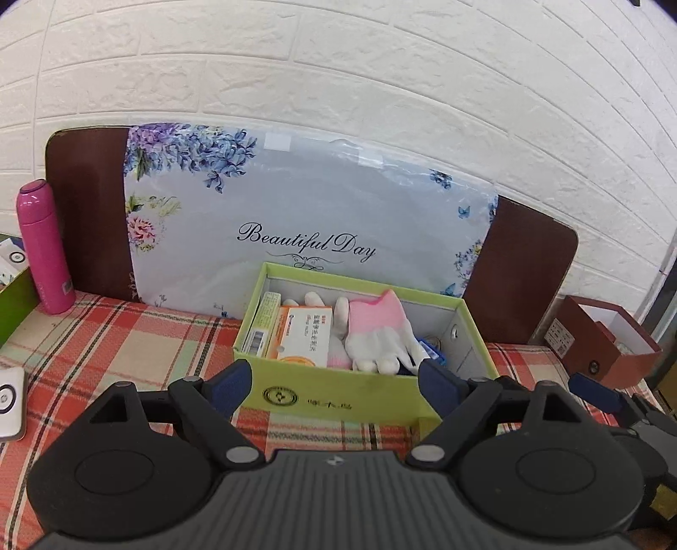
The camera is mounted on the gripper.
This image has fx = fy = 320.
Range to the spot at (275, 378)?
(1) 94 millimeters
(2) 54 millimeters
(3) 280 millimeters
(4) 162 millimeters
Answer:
(3)
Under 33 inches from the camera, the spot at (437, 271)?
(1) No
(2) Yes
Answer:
(2)
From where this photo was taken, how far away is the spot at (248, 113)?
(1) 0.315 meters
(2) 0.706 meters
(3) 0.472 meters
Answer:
(1)
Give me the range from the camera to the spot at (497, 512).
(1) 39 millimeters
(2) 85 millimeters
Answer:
(1)
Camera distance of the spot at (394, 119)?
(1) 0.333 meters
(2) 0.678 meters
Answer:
(1)
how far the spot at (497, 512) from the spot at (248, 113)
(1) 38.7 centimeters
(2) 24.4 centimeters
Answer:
(1)
